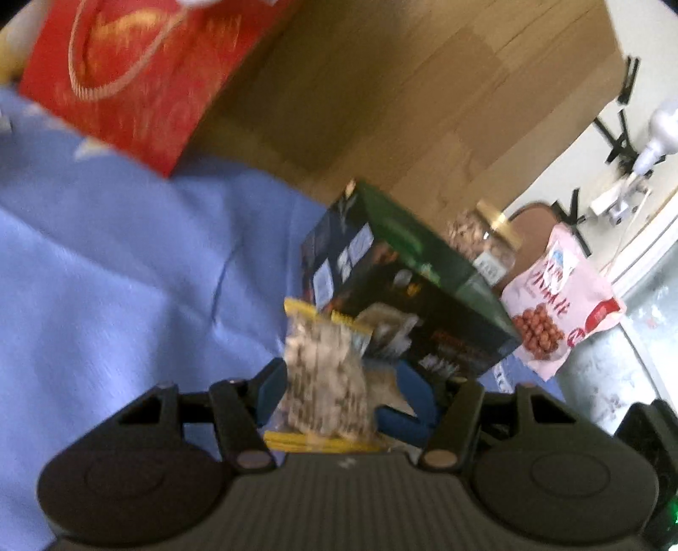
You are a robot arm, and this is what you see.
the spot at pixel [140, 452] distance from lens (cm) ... 5
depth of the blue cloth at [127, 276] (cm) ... 14
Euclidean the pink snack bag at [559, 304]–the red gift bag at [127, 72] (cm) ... 64
